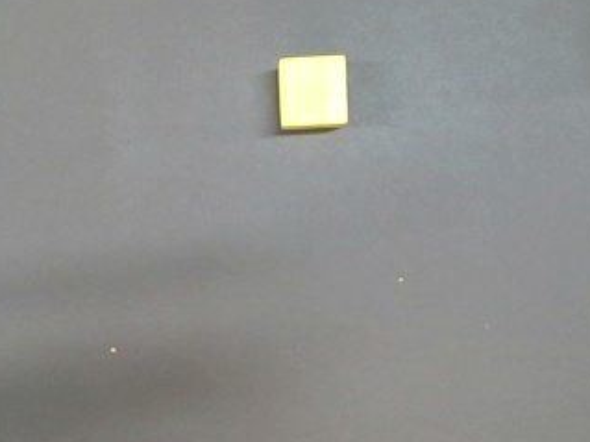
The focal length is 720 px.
The yellow block at (x=313, y=89) width, in inches? No need to be exact.
Answer:
About 2 inches
